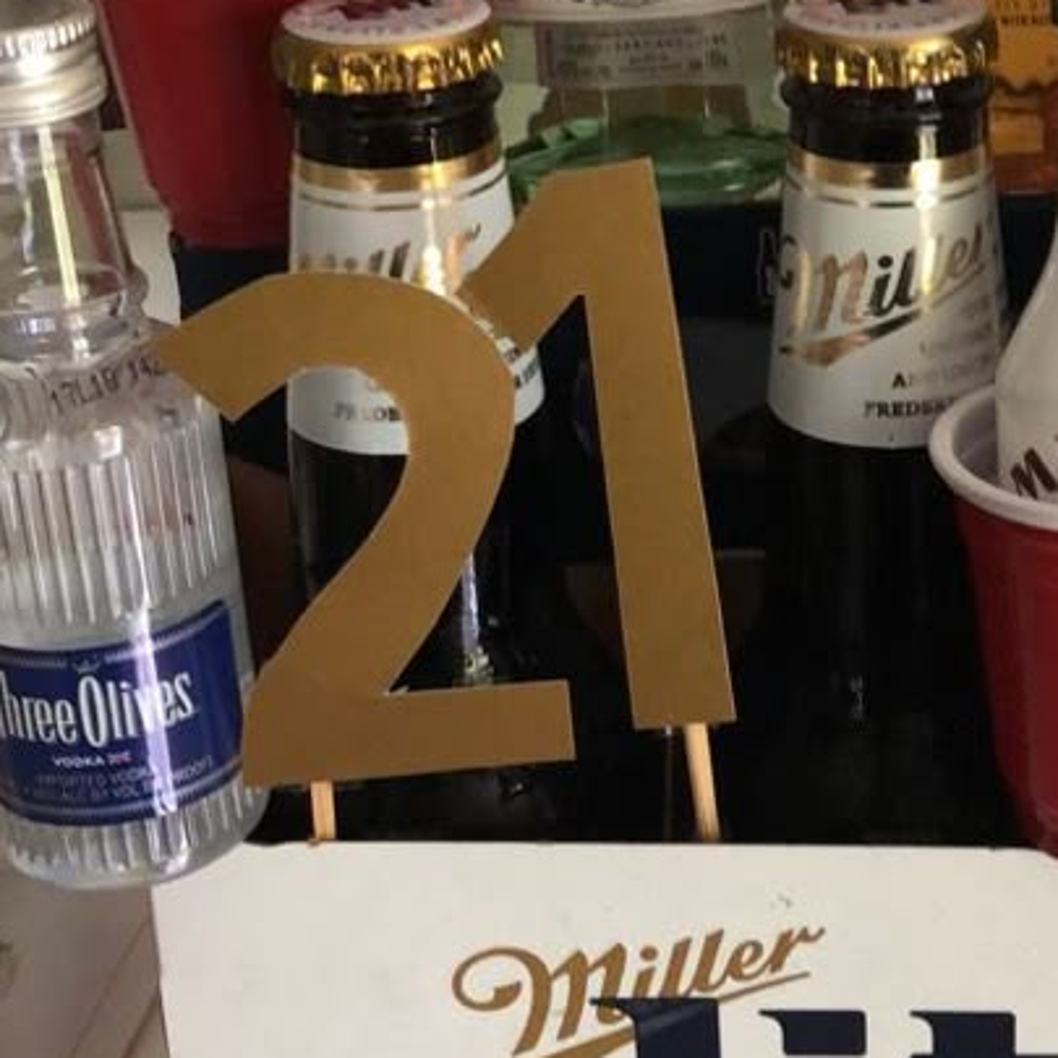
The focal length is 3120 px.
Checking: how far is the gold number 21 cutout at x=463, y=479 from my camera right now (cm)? around 39.3 centimetres
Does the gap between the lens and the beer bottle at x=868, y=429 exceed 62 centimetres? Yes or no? no
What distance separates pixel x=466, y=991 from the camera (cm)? around 40.8 centimetres
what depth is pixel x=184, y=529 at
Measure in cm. around 39.9 centimetres
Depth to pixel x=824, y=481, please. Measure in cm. around 42.7 centimetres
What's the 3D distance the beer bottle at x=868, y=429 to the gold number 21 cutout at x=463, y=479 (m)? around 0.057 metres
